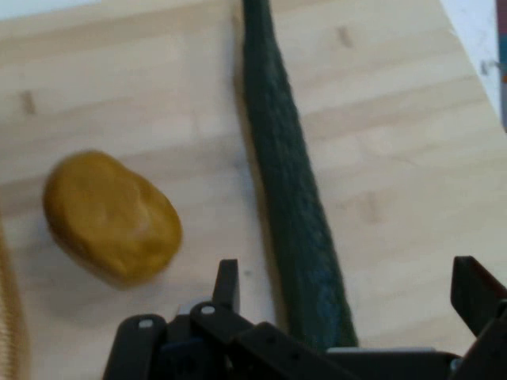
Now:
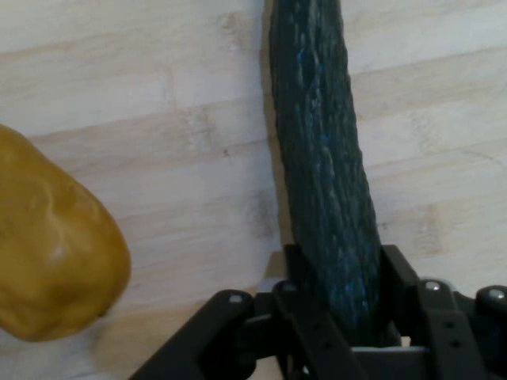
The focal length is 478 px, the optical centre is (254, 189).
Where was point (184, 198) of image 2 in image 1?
[210, 195]
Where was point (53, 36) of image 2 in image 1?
[115, 94]
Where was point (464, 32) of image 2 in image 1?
[388, 81]
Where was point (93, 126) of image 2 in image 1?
[147, 151]
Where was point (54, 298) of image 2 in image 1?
[144, 250]
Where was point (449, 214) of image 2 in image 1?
[383, 198]
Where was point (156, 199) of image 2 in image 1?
[192, 196]
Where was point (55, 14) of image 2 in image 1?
[115, 79]
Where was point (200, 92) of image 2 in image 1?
[216, 126]
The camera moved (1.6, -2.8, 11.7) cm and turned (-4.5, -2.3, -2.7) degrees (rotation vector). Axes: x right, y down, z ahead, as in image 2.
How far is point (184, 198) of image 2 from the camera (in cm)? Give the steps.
Match in image 1: (210, 195)
Lens distortion: small
Without the rotation = (210, 195) rotated by (4.5, 2.3, 2.7) degrees = (230, 156)
Shift in x = 230 - 184 = 46 px
Pixels from centre = 230 - 254 = -24 px
Depth = (focal length * move right - pixels from centre * move ahead) / shift = (478 * 1.6 - (-24) * 11.7) / 46 = (764.8 - (-280.8)) / 46 = 1045.6 / 46 = 22.7 cm
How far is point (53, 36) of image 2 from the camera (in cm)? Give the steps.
Match in image 1: (115, 94)
Lens distortion: small
Without the rotation = (115, 94) rotated by (4.5, 2.3, 2.7) degrees = (139, 49)
Shift in x = 139 - 53 = 86 px
Pixels from centre = 139 - 254 = -115 px
Depth = (focal length * move right - pixels from centre * move ahead) / shift = (478 * 1.6 - (-115) * 11.7) / 86 = (764.8 - (-1345.5)) / 86 = 2110.3 / 86 = 24.5 cm
